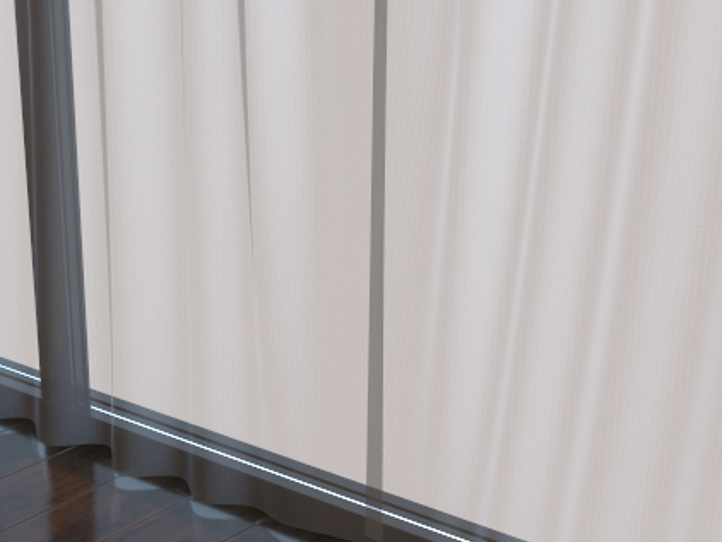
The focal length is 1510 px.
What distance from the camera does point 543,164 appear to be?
5.81ft

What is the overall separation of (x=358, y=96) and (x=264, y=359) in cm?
42

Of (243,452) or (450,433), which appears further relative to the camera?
(243,452)

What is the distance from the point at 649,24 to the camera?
1.64 meters

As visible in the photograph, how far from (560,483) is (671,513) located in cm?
16

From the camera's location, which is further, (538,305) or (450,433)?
(450,433)

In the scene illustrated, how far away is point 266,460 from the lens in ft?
7.23

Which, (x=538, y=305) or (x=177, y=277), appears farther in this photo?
(x=177, y=277)

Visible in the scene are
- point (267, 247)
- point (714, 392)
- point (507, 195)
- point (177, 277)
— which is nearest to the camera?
point (714, 392)

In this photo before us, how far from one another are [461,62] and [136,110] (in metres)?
0.57

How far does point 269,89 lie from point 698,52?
588mm

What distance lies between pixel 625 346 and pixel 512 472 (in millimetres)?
265

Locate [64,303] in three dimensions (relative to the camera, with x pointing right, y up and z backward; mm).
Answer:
(-460, -51, -2340)

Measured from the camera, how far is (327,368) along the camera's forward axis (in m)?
2.09

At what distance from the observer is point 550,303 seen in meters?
1.84

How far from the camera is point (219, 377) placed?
2196 millimetres

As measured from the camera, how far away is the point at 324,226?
2.03 m

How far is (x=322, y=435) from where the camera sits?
212 centimetres

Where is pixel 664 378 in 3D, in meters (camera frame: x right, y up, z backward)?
(0.36, -0.13, -1.79)

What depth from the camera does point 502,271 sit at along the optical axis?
6.19ft

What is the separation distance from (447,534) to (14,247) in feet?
2.79

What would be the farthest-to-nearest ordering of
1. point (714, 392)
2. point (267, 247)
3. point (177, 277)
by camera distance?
point (177, 277) → point (267, 247) → point (714, 392)

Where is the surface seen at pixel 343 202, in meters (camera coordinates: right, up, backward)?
(-0.02, 0.09, -1.98)
